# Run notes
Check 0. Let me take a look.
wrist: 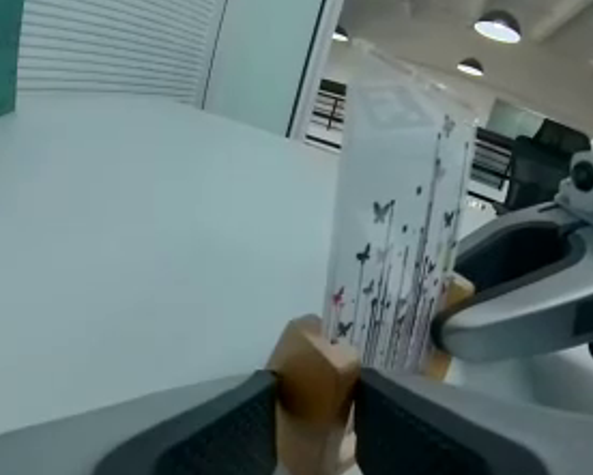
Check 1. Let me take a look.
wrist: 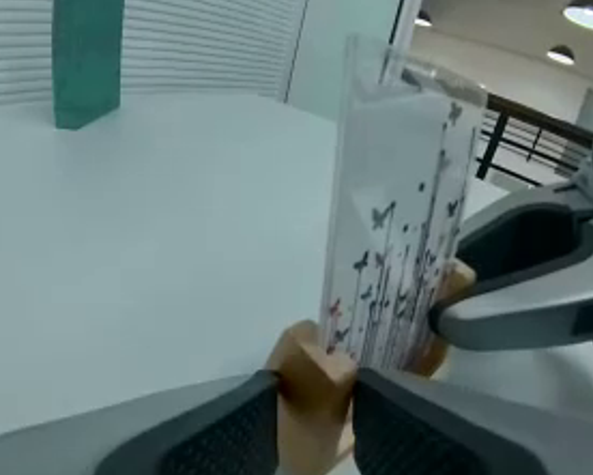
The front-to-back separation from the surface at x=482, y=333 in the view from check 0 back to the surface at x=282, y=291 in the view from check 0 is 9.8 centimetres.
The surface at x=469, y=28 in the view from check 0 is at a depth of 388.9 centimetres.
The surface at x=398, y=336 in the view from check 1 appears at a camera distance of 12.8 centimetres.
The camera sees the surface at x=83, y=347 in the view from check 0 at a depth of 14.0 centimetres.
